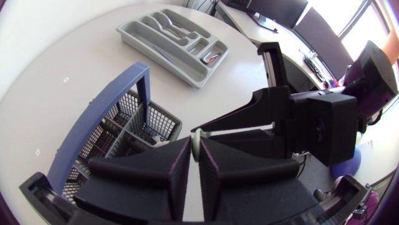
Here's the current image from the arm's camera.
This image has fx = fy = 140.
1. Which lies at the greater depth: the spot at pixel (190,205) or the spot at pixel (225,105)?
The spot at pixel (225,105)
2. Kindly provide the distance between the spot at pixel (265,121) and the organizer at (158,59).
37.0 cm
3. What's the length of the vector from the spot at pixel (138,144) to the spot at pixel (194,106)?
21.3 cm
